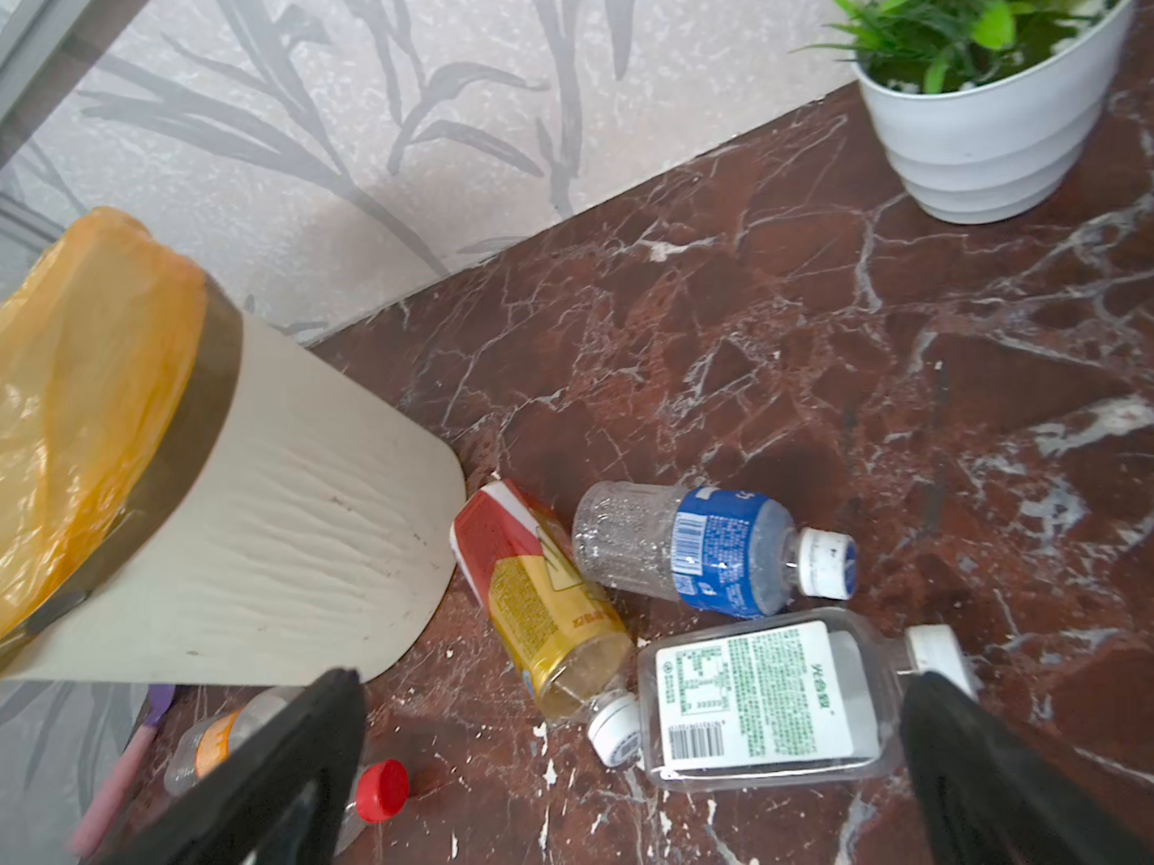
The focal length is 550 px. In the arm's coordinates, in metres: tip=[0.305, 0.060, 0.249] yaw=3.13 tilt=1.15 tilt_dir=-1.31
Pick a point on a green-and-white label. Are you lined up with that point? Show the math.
Green-and-white label: at (749, 691)
Spot straight below the gripper: (858, 747)
Gap right in the image: about -0.046 m
Gap up in the image: about 0.024 m
Image right, in the arm's axes = (cos(yaw), sin(yaw)) = (cos(3.13), sin(3.13)) = (-1.000, 0.012)
Image up, in the arm's axes = (-sin(yaw), cos(yaw)) = (-0.012, -1.000)
Move = gap right * image right + gap up * image up = -0.046 * (-1.000, 0.012) + 0.024 * (-0.012, -1.000) = (0.046, -0.025) m
New position = tip + move = (0.305, 0.060) + (0.046, -0.025) = (0.351, 0.035) m
Distance to move = sqrt(0.046^2 + (-0.025)^2) = 0.052 m
Lined up (within 0.02 m)? 0.052 >= 0.02, so no
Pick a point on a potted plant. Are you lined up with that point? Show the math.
Potted plant: at (987, 36)
Spot straight below the gripper: (858, 747)
Gap right in the image: about 0.139 m
Gap up in the image: about 0.250 m
Image right, in the arm's axes = (cos(yaw), sin(yaw)) = (cos(3.13), sin(3.13)) = (-1.000, 0.012)
Image up, in the arm's axes = (-sin(yaw), cos(yaw)) = (-0.012, -1.000)
Move = gap right * image right + gap up * image up = 0.139 * (-1.000, 0.012) + 0.250 * (-0.012, -1.000) = (-0.142, -0.248) m
New position = tip + move = (0.305, 0.060) + (-0.142, -0.248) = (0.163, -0.188) m
Distance to move = sqrt((-0.142)^2 + (-0.248)^2) = 0.286 m
Lined up (within 0.02 m)? 0.286 >= 0.02, so no
